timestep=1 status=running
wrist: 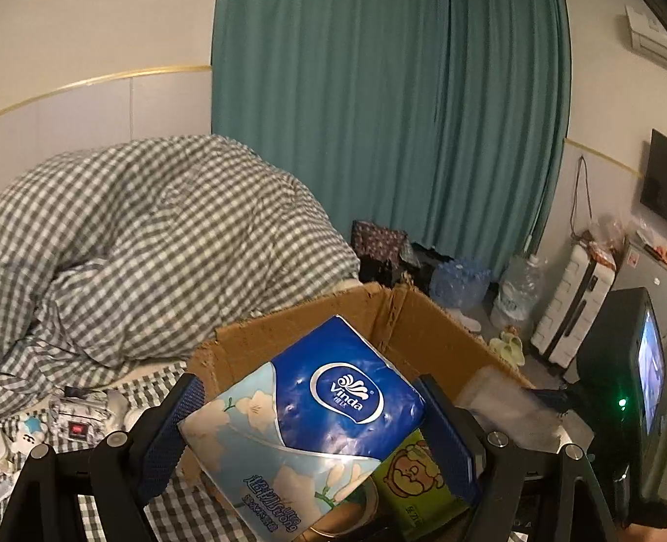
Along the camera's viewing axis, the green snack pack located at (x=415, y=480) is twenty-five centimetres out.
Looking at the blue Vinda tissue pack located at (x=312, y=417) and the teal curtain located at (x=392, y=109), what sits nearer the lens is the blue Vinda tissue pack.
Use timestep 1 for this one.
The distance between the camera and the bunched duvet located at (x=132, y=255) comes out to thirty-four centimetres.
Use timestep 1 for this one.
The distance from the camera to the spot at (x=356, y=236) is two hundred two centimetres.
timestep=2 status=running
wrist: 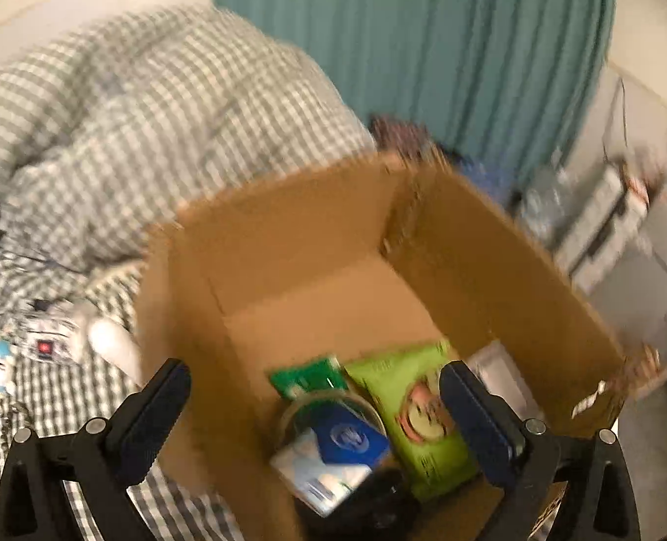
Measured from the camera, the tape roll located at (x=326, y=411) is twenty-one centimetres away.
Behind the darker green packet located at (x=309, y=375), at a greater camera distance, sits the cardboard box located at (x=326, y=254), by seven centimetres.
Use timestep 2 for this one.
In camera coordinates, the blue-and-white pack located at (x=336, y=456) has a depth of eighteen centimetres.
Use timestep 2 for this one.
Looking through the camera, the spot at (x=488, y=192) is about one hundred forty-six centimetres away.
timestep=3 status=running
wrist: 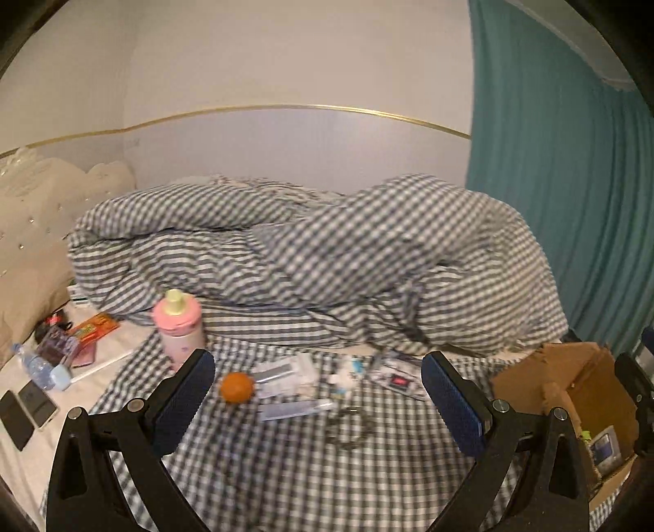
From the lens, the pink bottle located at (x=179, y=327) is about thirty-four centimetres away.
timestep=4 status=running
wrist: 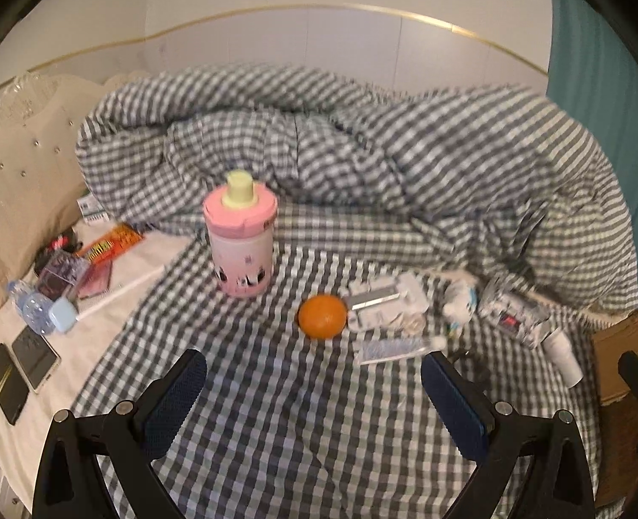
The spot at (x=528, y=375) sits twenty-five centimetres from the camera.
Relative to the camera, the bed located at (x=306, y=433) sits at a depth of twenty-one centimetres.
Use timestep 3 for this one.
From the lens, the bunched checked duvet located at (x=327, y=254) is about forty-one centimetres away.
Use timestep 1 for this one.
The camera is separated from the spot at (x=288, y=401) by nine centimetres.
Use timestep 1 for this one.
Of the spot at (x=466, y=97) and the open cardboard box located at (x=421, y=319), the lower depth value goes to the open cardboard box located at (x=421, y=319).
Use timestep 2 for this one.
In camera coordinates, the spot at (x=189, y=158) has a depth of thirty-one centimetres.
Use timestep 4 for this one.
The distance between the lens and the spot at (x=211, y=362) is twenty-five centimetres.
